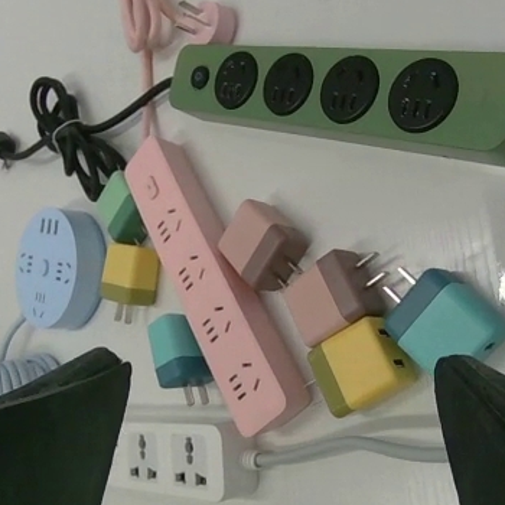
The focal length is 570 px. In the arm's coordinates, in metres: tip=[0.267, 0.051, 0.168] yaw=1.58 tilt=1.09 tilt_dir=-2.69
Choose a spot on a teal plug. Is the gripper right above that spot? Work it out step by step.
Teal plug: at (442, 319)
Going straight down, the gripper lands at: (495, 346)
Offset right in the image: about -0.016 m
Offset up in the image: about 0.013 m
Image right, in the arm's axes = (cos(yaw), sin(yaw)) = (cos(1.58), sin(1.58)) = (-0.009, 1.000)
Image up, in the arm's axes = (-sin(yaw), cos(yaw)) = (-1.000, -0.009)
Move = offset right * image right + offset up * image up = -0.016 * (-0.009, 1.000) + 0.013 * (-1.000, -0.009) = (-0.013, -0.016) m
New position = tip + move = (0.267, 0.051) + (-0.013, -0.016) = (0.254, 0.035) m
Length of the move = sqrt((-0.013)^2 + (-0.016)^2) = 0.021 m
Lined up (within 0.02 m)? 0.021 >= 0.02, so no
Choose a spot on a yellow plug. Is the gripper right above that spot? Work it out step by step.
Yellow plug: at (358, 365)
Going straight down, the gripper lands at: (495, 346)
Offset right in the image: about -0.062 m
Offset up in the image: about -0.011 m
Image right, in the arm's axes = (cos(yaw), sin(yaw)) = (cos(1.58), sin(1.58)) = (-0.009, 1.000)
Image up, in the arm's axes = (-sin(yaw), cos(yaw)) = (-1.000, -0.009)
Move = offset right * image right + offset up * image up = -0.062 * (-0.009, 1.000) + (-0.011) * (-1.000, -0.009) = (0.012, -0.062) m
New position = tip + move = (0.267, 0.051) + (0.012, -0.062) = (0.279, -0.011) m
Length of the move = sqrt(0.012^2 + (-0.062)^2) = 0.063 m
Lined up (within 0.02 m)? 0.063 >= 0.02, so no
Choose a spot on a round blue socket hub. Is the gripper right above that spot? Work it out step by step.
Round blue socket hub: at (64, 247)
Going straight down, the gripper lands at: (495, 346)
Offset right in the image: about -0.349 m
Offset up in the image: about 0.073 m
Image right, in the arm's axes = (cos(yaw), sin(yaw)) = (cos(1.58), sin(1.58)) = (-0.009, 1.000)
Image up, in the arm's axes = (-sin(yaw), cos(yaw)) = (-1.000, -0.009)
Move = offset right * image right + offset up * image up = -0.349 * (-0.009, 1.000) + 0.073 * (-1.000, -0.009) = (-0.070, -0.350) m
New position = tip + move = (0.267, 0.051) + (-0.070, -0.350) = (0.197, -0.299) m
Length of the move = sqrt((-0.070)^2 + (-0.350)^2) = 0.357 m
Lined up (within 0.02 m)? 0.357 >= 0.02, so no
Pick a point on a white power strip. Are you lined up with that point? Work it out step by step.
White power strip: at (175, 459)
Going straight down, the gripper lands at: (495, 346)
Offset right in the image: about -0.199 m
Offset up in the image: about -0.079 m
Image right, in the arm's axes = (cos(yaw), sin(yaw)) = (cos(1.58), sin(1.58)) = (-0.009, 1.000)
Image up, in the arm's axes = (-sin(yaw), cos(yaw)) = (-1.000, -0.009)
Move = offset right * image right + offset up * image up = -0.199 * (-0.009, 1.000) + (-0.079) * (-1.000, -0.009) = (0.081, -0.198) m
New position = tip + move = (0.267, 0.051) + (0.081, -0.198) = (0.348, -0.147) m
Length of the move = sqrt(0.081^2 + (-0.198)^2) = 0.214 m
Lined up (within 0.02 m)? 0.214 >= 0.02, so no
